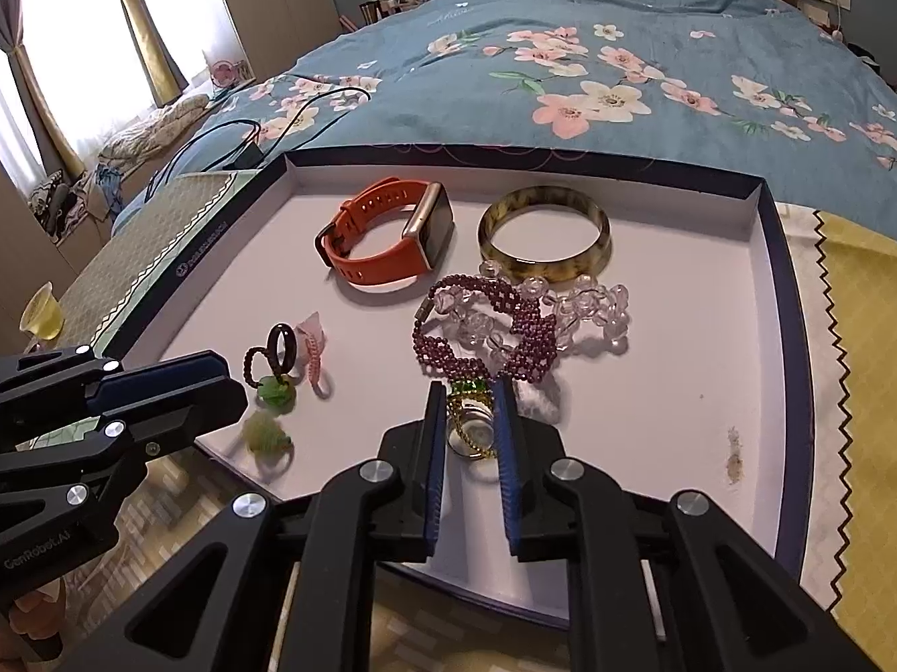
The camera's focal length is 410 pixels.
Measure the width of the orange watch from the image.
7.0 centimeters or so.

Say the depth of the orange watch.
The depth is 18.1 centimeters.

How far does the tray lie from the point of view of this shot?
Roughly 13.0 centimeters from the viewpoint.

